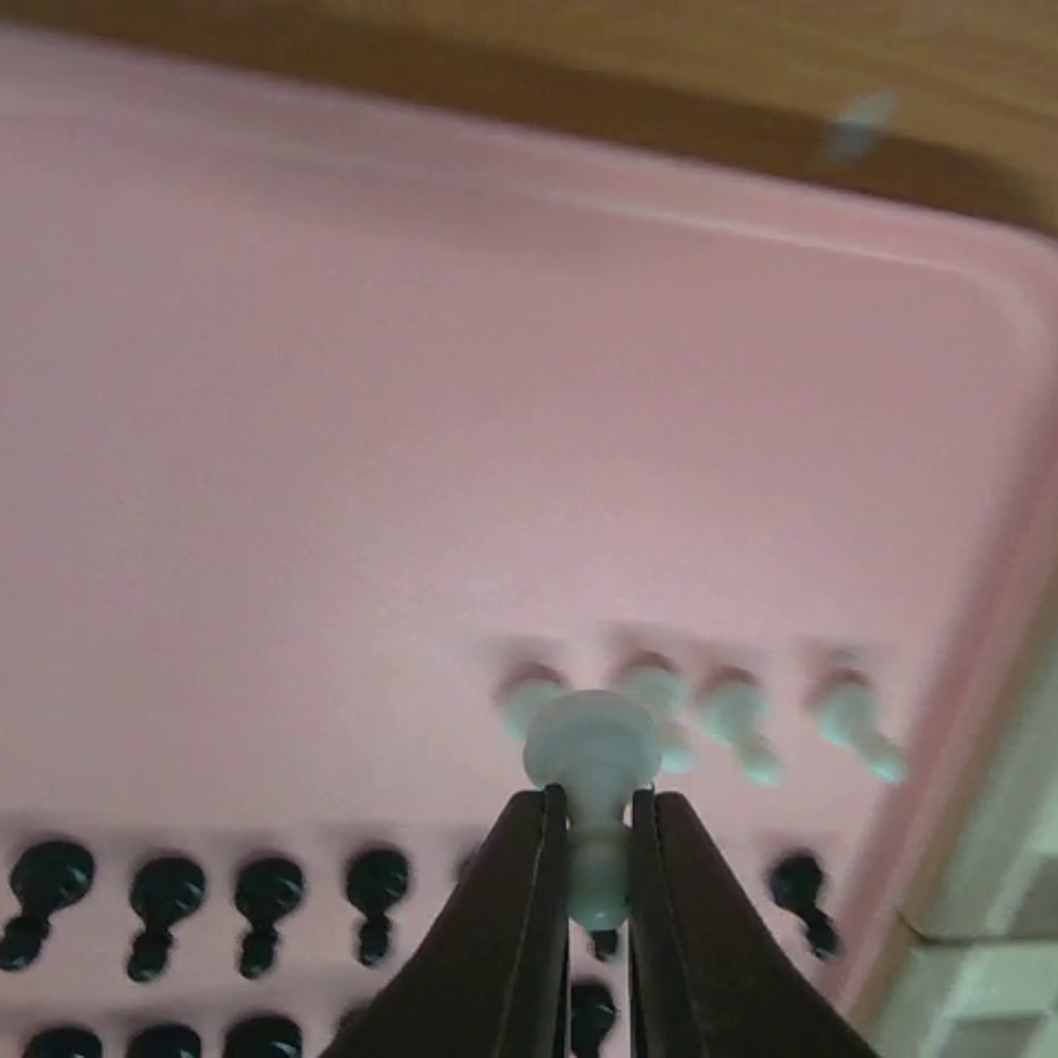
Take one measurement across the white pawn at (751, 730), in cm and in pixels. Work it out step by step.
Actual size ≈ 2.3 cm
Opposite edges: (714, 689), (782, 764)
Size in the image = sqrt((782 - 714)^2 + (764 - 689)^2) = 101 px
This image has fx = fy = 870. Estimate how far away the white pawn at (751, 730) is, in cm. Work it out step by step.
Depth = focal length * actual size / size in the image = 870 * 2.3 / 101 = 19.8 cm
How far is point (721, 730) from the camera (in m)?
0.19
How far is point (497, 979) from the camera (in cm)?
5.6
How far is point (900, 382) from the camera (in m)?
0.17
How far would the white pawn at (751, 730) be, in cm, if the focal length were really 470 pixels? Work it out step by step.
Depth = focal length * actual size / size in the image = 470 * 2.3 / 101 = 10.7 cm
